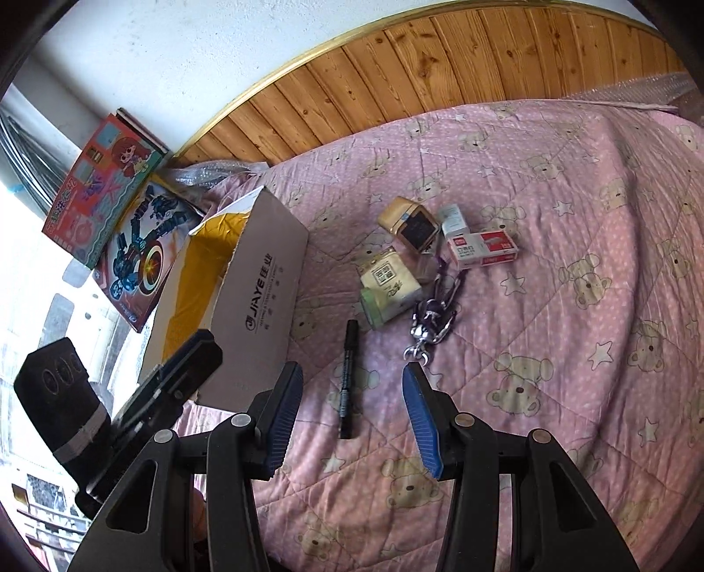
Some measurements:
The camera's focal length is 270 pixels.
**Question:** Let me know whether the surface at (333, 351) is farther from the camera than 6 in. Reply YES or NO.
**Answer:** YES

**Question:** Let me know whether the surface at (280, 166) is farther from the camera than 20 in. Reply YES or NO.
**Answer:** YES

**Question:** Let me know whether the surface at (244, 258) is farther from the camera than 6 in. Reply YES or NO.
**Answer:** YES

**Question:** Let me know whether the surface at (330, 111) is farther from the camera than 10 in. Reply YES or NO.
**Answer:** YES

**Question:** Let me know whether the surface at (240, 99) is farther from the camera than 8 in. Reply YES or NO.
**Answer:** YES

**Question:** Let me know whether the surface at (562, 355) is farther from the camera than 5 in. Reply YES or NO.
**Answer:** YES

